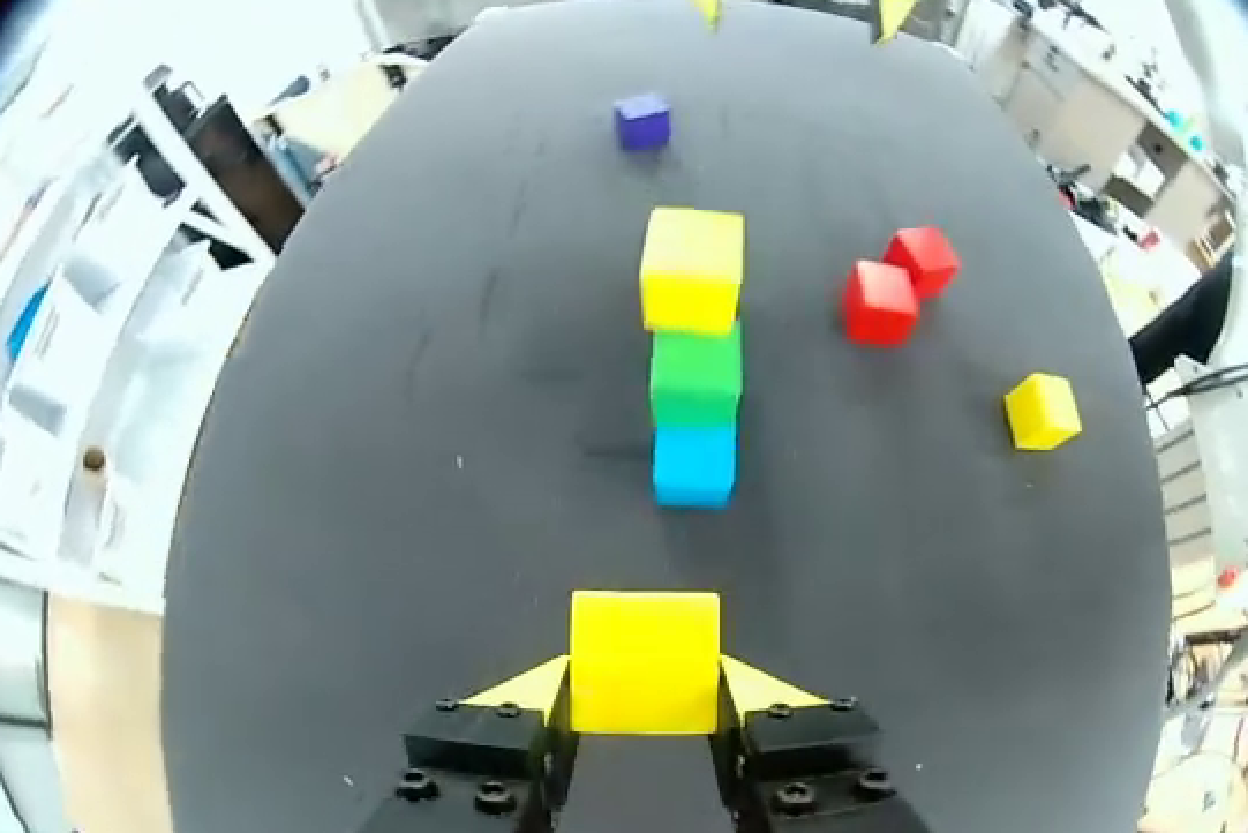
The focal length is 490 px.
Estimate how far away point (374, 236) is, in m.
0.274
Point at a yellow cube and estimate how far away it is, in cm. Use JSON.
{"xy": [644, 647], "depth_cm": 10.1}
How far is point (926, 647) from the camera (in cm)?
18.2
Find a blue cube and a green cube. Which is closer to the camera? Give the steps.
Blue cube: pixel (695, 458), depth ≈ 18.2 cm
Green cube: pixel (695, 365), depth ≈ 16.1 cm
Depths: 16.1 < 18.2
Closer: green cube
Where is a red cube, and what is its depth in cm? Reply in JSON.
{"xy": [880, 305], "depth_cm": 20.0}
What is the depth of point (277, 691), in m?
0.186
